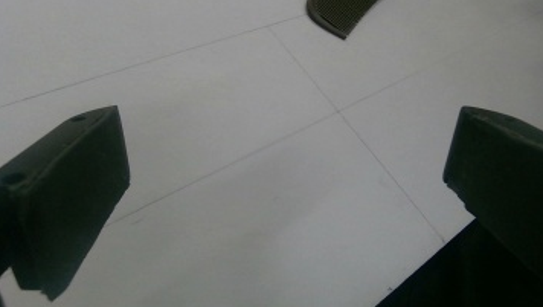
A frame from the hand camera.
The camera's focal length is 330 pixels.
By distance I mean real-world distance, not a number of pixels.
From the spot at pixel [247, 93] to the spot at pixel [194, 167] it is 6.6 centimeters.
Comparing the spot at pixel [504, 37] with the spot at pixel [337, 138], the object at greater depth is the spot at pixel [504, 37].
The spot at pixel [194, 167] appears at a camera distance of 19.1 centimeters.
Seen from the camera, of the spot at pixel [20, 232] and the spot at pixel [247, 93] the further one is the spot at pixel [247, 93].
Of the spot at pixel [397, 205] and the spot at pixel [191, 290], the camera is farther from the spot at pixel [397, 205].
